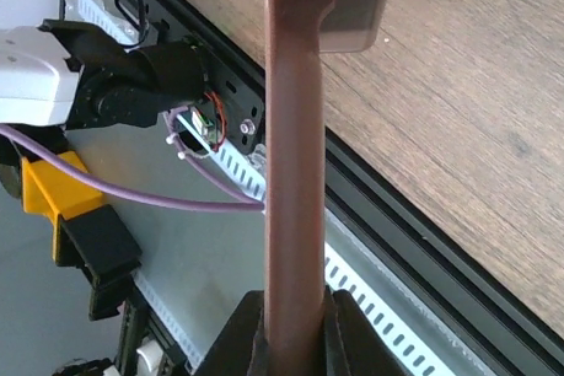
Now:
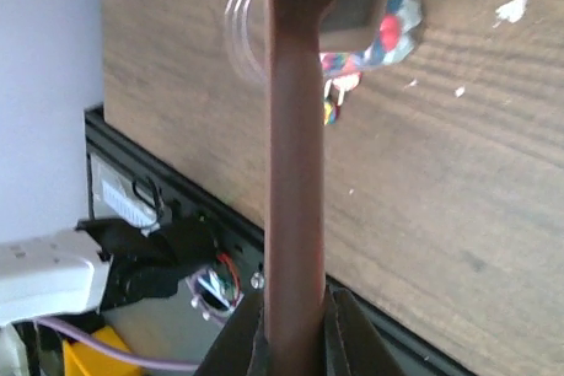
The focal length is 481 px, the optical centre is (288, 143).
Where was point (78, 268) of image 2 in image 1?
[39, 73]
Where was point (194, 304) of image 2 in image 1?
[170, 141]
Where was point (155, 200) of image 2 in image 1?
[139, 18]
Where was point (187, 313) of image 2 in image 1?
[160, 150]
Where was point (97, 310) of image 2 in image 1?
[63, 127]
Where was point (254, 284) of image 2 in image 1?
[244, 130]
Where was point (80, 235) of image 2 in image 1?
[45, 36]
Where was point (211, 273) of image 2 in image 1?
[194, 112]
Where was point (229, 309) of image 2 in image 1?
[209, 152]
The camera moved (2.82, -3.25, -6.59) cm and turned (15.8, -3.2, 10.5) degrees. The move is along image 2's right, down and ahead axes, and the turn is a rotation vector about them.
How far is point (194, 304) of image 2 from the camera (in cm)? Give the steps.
Match in image 1: (170, 141)
Lens distortion: small
Without the rotation = (170, 141) rotated by (-15.8, 3.2, -10.5) degrees = (208, 296)
Parallax in x = 208 − 194 = 14 px
Pixels from centre = 208 − 288 = -80 px
Depth = (focal length × move right − pixels from centre × move ahead) / parallax = (481 × 2.82 − (-80) × (-6.59)) / 14 = (1356.42 − 527.2) / 14 = 829.22 / 14 = 59.2 cm
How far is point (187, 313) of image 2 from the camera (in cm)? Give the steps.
Match in image 1: (160, 150)
Lens distortion: small
Without the rotation = (160, 150) rotated by (-15.8, 3.2, -10.5) degrees = (199, 307)
Parallax in x = 199 − 187 = 12 px
Pixels from centre = 199 − 288 = -89 px
Depth = (focal length × move right − pixels from centre × move ahead) / parallax = (481 × 2.82 − (-89) × (-6.59)) / 12 = (1356.42 − 586.51) / 12 = 769.91 / 12 = 64.2 cm
